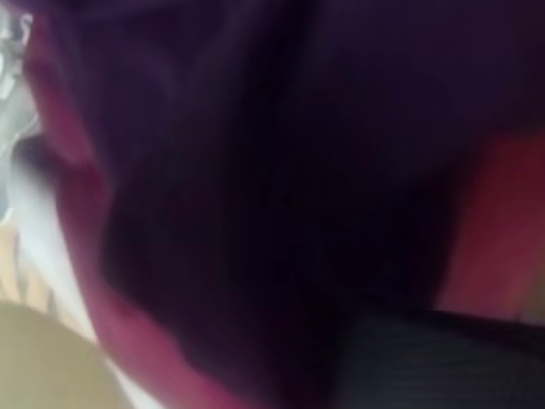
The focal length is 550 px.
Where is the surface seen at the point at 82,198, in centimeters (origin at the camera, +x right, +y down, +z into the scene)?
(-6.0, -0.1, 16.8)

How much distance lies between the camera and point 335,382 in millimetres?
102

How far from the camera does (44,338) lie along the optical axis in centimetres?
27.6

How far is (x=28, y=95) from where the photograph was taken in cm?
23.7

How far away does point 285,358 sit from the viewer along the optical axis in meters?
0.100

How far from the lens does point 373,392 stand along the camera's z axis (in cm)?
8.8

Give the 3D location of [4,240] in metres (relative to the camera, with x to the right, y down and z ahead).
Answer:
(-0.127, 0.019, 0.242)

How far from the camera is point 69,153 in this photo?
0.174 m

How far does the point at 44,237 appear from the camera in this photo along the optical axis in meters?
0.178

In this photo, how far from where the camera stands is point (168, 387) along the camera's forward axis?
156 mm

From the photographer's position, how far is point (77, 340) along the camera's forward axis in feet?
0.908
